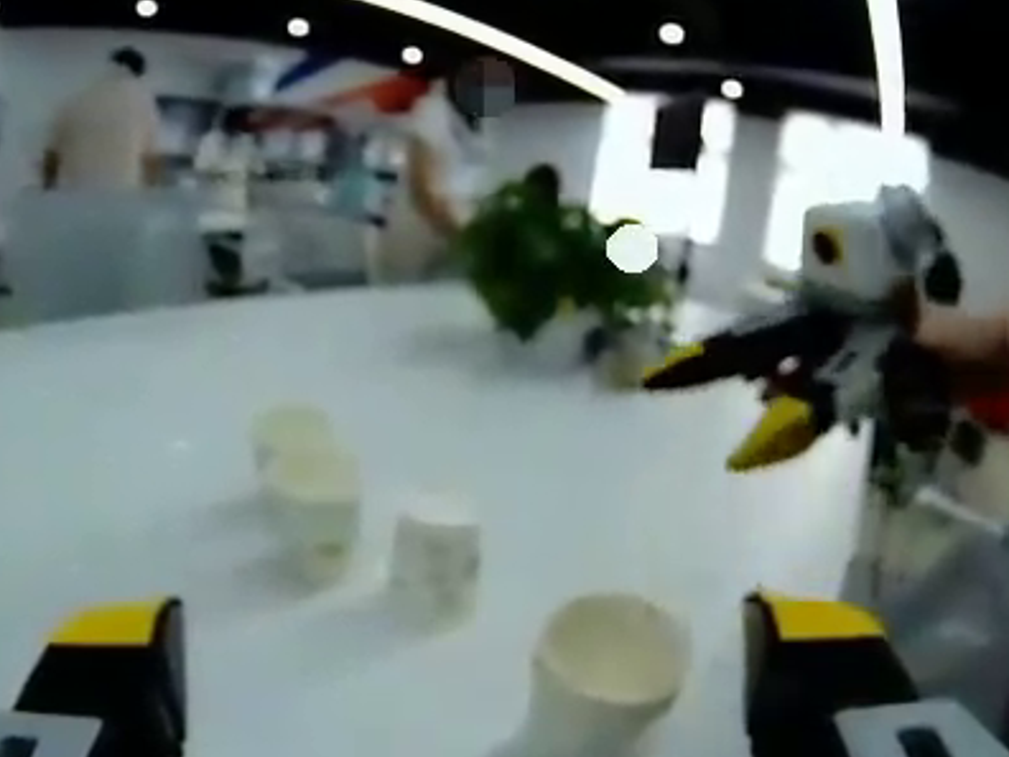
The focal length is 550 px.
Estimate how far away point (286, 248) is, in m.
2.672
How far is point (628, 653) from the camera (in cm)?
22.6
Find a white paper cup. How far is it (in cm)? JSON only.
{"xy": [436, 528], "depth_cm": 32.5}
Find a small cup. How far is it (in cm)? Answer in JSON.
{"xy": [312, 483], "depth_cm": 35.8}
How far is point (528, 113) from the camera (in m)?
6.232
